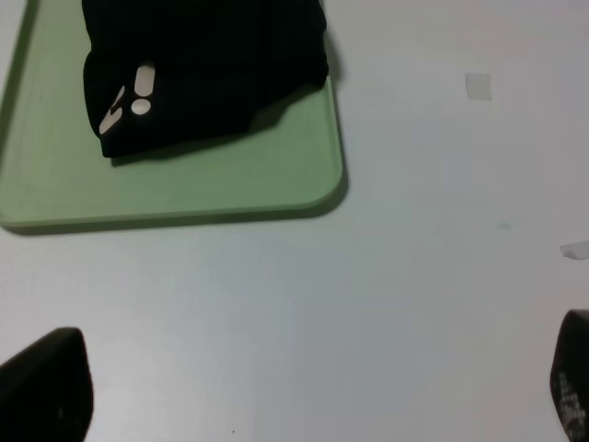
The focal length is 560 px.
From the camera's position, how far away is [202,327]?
36.6 cm

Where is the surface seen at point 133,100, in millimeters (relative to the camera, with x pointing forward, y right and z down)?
(406, -115, -84)

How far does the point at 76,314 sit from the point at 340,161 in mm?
213

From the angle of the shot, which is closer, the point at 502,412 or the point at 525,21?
the point at 502,412

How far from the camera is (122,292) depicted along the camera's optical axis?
1.247 ft

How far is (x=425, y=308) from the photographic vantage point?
1.211ft

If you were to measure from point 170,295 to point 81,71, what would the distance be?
0.747ft

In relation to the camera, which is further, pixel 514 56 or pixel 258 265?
pixel 514 56

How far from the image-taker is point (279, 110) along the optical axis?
1.502 feet

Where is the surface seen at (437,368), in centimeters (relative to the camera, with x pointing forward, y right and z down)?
(34.9, 8.9, 9.4)

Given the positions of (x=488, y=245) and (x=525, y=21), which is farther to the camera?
(x=525, y=21)

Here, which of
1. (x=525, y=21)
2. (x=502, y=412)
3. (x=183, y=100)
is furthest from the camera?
(x=525, y=21)

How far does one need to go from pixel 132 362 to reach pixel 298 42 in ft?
0.866

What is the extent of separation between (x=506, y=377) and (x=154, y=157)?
0.293m

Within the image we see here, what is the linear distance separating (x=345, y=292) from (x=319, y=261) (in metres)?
0.028

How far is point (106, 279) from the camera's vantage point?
0.385 m

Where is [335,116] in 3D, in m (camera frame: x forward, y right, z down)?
(0.444, 0.033, -0.080)

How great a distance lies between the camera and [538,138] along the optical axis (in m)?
0.439

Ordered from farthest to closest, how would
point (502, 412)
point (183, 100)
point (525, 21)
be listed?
point (525, 21) > point (183, 100) > point (502, 412)

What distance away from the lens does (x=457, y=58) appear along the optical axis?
48.5 cm

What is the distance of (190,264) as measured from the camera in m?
0.389

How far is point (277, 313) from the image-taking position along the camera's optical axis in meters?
0.370

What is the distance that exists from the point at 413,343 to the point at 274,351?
89mm
